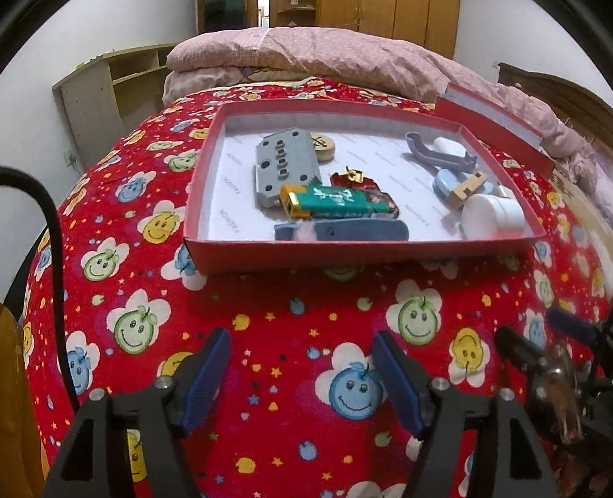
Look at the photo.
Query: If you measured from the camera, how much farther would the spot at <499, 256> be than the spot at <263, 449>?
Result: around 79 mm
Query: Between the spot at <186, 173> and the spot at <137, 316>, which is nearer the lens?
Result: the spot at <137, 316>
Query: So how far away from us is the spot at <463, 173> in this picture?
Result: around 194 mm
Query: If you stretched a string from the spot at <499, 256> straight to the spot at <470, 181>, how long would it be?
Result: around 67 mm
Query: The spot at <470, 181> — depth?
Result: around 172 mm
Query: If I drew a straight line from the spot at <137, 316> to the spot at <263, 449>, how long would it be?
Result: around 98 mm
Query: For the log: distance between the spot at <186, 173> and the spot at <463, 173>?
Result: around 248 mm
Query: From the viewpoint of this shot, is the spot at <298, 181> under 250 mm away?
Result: yes
